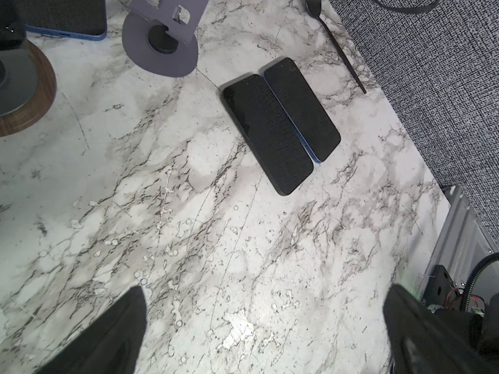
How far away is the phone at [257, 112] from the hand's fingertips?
approximately 25.7 centimeters
